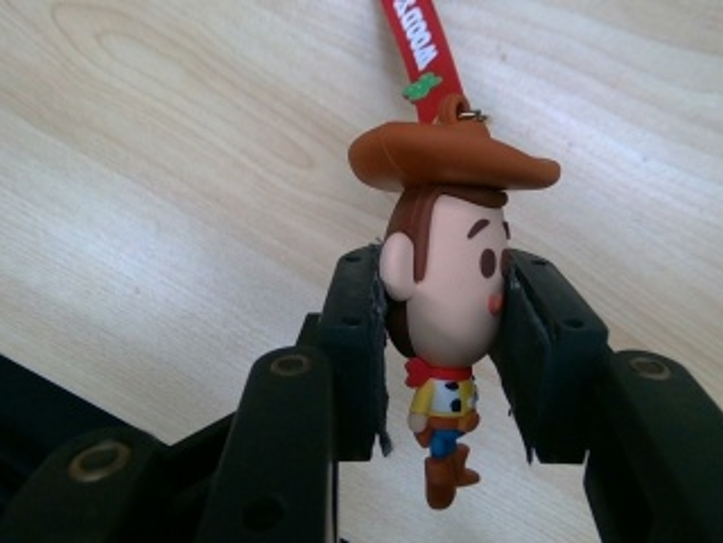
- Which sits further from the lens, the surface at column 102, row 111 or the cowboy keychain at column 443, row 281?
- The surface at column 102, row 111
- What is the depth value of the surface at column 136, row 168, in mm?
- 214 millimetres
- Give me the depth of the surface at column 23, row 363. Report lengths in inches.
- 8.7 inches
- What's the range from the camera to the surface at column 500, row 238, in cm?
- 9.5 centimetres
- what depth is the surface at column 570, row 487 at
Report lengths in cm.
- 20.7 centimetres
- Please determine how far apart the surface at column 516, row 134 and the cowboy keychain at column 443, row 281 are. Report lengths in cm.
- 13.6 centimetres
